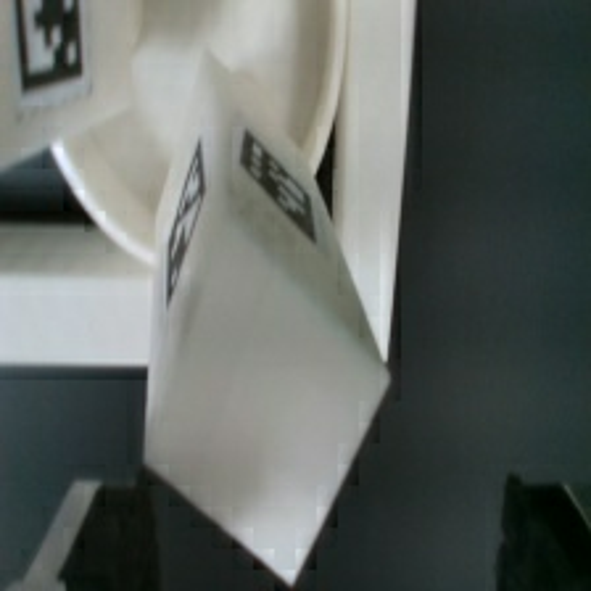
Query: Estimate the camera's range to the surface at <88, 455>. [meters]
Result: 0.198
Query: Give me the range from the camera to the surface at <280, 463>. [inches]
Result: 3.3
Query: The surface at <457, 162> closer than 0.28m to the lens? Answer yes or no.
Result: Yes
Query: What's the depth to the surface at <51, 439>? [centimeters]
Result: 19.5
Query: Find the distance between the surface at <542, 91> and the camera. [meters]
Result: 0.169
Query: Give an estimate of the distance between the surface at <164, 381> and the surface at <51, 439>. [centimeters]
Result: 14.9
